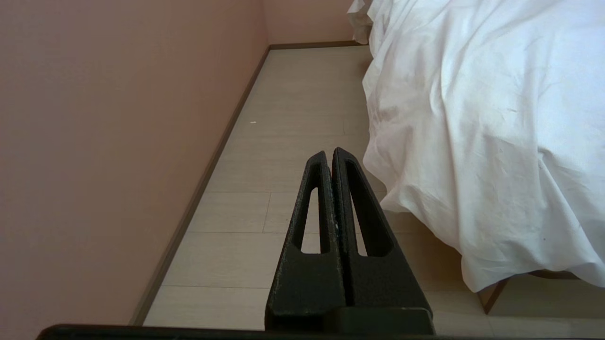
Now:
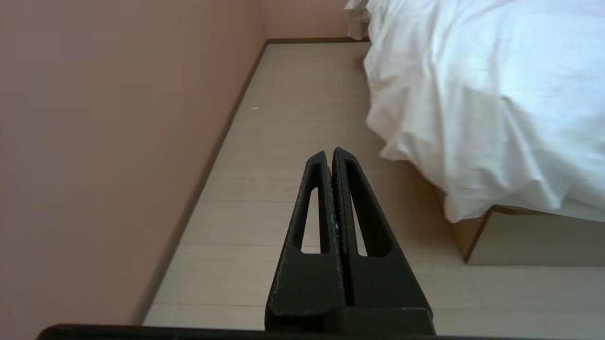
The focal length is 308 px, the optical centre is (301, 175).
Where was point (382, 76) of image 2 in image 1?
[381, 105]
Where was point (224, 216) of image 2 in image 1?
[212, 250]
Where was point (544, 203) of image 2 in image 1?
[596, 282]
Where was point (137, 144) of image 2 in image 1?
[103, 185]
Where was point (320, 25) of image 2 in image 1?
[325, 29]
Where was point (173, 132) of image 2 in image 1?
[153, 162]
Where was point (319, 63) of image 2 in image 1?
[323, 70]
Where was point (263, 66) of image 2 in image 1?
[265, 75]
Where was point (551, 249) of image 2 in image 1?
[593, 302]
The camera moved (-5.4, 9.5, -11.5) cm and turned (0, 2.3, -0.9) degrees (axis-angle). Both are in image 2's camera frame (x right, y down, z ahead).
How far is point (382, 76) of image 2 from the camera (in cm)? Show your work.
In image 1: (381, 105)
Lens distortion: small
Corrected for the turn = (381, 105) rotated by (0, -2.3, 0.9) degrees = (369, 107)
Parallax in y = 107 - 76 = 31 px
Pixels from centre = 107 - 175 = -68 px
Depth = (focal length · move down - pixels from centre · move ahead) / parallax = (308 · 9.5 - (-68) · (-11.5)) / 31 = (2926 - 782) / 31 = 2144 / 31 = 69.2 cm
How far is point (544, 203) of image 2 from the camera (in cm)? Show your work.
In image 1: (596, 282)
Lens distortion: small
Corrected for the turn = (596, 282) rotated by (0, -2.3, 0.9) degrees = (572, 282)
Parallax in y = 282 - 203 = 79 px
Pixels from centre = 282 - 175 = 107 px
Depth = (focal length · move down - pixels from centre · move ahead) / parallax = (308 · 9.5 - 107 · (-11.5)) / 79 = (2926 - (-1230.5)) / 79 = 4156.5 / 79 = 52.6 cm
